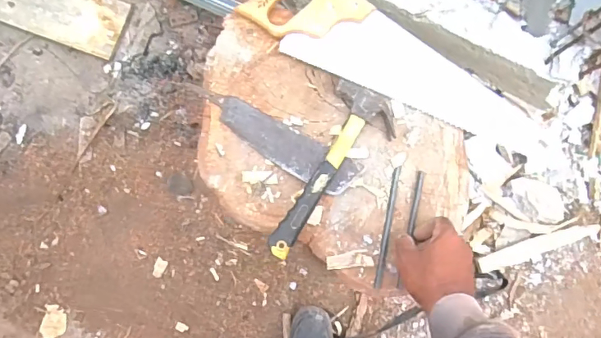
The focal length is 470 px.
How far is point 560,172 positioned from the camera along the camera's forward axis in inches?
50.75

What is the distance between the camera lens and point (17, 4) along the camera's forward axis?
1292mm

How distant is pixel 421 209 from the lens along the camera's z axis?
66.6 cm

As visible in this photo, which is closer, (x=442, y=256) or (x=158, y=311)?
(x=442, y=256)

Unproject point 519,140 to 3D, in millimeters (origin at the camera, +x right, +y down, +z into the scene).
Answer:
(544, -70, 1195)

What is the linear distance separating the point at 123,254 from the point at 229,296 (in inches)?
12.02

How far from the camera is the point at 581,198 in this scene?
133.7cm

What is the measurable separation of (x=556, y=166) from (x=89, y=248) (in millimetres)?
1277

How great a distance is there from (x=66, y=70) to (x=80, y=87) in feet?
0.23

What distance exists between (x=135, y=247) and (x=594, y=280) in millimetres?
1193

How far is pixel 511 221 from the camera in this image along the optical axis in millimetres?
1199

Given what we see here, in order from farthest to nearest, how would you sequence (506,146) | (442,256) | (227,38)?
(506,146)
(227,38)
(442,256)

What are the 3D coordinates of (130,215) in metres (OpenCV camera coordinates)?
(-0.457, 0.125, 1.245)

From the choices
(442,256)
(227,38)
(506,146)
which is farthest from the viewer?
(506,146)

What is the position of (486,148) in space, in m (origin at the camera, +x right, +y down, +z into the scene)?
(0.466, -0.050, 1.202)

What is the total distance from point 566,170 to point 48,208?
4.681 feet

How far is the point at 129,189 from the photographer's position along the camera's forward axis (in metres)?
1.25

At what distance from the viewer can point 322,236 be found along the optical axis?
0.67 meters

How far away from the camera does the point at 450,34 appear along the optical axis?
3.381ft

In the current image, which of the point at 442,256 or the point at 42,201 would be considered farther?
the point at 42,201

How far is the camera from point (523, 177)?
1.20 metres

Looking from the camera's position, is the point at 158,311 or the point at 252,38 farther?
the point at 158,311

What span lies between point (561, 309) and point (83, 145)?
1321 mm
